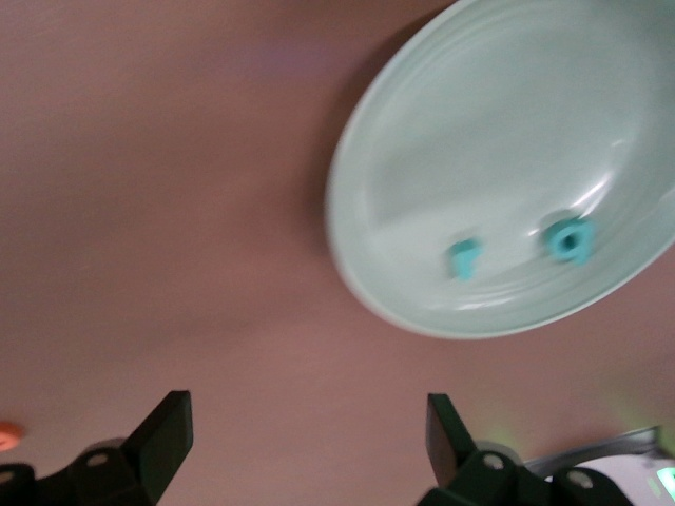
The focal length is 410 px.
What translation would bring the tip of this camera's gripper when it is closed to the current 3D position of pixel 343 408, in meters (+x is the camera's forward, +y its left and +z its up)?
(0.179, -0.013, -0.070)

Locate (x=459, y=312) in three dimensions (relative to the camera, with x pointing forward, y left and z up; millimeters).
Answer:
(259, -76, -37)

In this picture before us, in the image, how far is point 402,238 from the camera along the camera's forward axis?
0.758 feet

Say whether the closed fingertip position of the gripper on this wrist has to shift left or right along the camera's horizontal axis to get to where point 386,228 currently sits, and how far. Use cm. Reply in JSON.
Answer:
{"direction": "right", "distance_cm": 3.6}

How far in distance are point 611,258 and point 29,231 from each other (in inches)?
12.84

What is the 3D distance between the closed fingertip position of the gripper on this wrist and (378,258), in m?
0.094

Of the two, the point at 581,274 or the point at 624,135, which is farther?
the point at 581,274

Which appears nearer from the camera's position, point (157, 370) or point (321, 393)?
point (157, 370)

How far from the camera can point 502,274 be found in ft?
0.837

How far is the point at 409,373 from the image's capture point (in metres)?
0.322

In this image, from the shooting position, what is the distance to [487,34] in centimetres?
17.0

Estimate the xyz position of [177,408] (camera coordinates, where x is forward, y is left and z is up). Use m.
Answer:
(0.136, 0.054, -0.052)

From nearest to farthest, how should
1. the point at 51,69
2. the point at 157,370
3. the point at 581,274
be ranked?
the point at 51,69
the point at 581,274
the point at 157,370

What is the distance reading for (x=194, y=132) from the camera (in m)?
0.188

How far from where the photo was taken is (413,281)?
0.810 feet

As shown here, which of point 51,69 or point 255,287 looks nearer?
point 51,69

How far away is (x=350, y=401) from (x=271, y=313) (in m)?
0.121

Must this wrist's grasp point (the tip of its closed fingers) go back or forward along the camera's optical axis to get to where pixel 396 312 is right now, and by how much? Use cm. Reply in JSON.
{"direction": "forward", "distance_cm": 7.7}

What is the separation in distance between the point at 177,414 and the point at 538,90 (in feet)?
0.669

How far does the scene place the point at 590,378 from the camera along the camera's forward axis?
0.355 meters

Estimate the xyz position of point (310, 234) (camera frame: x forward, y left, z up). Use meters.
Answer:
(0.230, 0.017, 0.011)

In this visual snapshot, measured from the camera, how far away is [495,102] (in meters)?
0.191

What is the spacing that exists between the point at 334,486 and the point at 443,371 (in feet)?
0.685

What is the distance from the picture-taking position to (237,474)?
397mm

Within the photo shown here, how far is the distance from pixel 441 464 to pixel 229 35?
178 mm

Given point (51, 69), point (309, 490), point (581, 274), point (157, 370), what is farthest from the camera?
point (309, 490)

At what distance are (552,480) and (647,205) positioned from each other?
0.621ft
